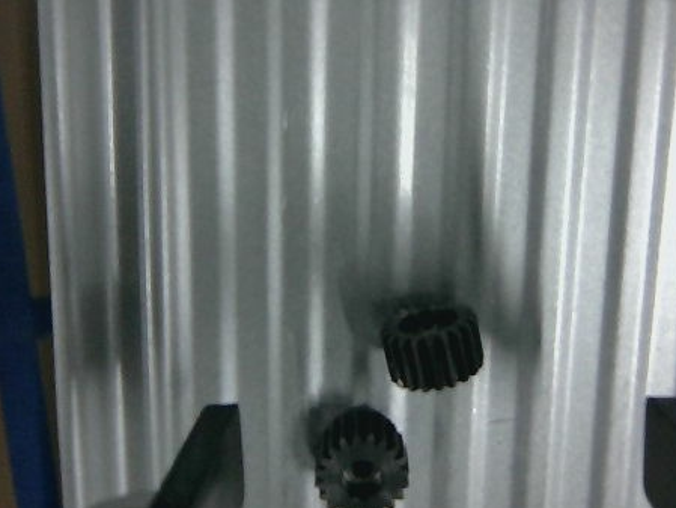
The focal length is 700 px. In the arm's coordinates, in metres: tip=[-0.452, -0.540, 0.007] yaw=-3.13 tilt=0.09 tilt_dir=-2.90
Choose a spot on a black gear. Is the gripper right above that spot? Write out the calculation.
Black gear: pixel (428, 345)
Where the gripper would land: (429, 393)
Gap right in the picture ≈ -0.003 m
Gap up in the picture ≈ 0.019 m
Picture right, in the arm's axes = (cos(yaw), sin(yaw)) = (cos(-3.13), sin(-3.13)) = (-1.000, -0.012)
Picture up, in the arm's axes = (-sin(yaw), cos(yaw)) = (0.012, -1.000)
Move = gap right · picture right + gap up · picture up = -0.003 · (-1.000, -0.012) + 0.019 · (0.012, -1.000) = (0.003, -0.019) m
Goal = tip + move = (-0.452, -0.540) + (0.003, -0.019) = (-0.449, -0.559) m
Distance to move = √(0.003² + (-0.019)²) = 0.019 m
Lined up (within 0.02 m)? 0.019 < 0.02, so yes
